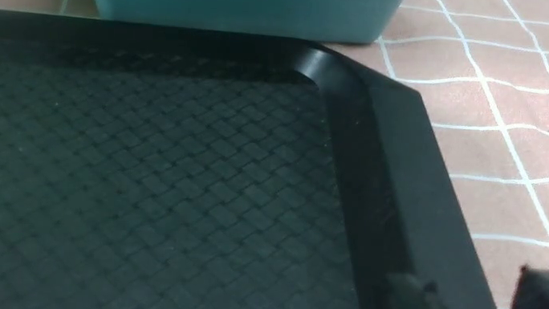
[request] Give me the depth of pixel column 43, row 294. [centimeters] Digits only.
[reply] 26.7
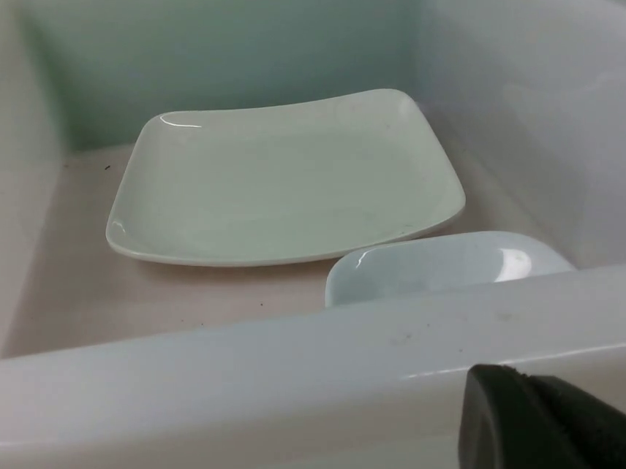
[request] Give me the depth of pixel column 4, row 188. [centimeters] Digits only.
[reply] 42.2
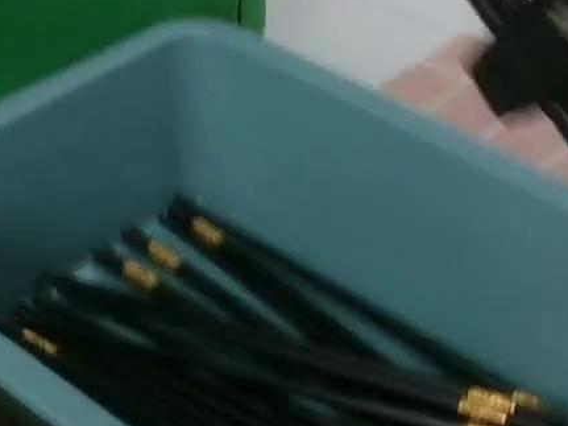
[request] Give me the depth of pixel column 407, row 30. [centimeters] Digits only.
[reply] 74.2
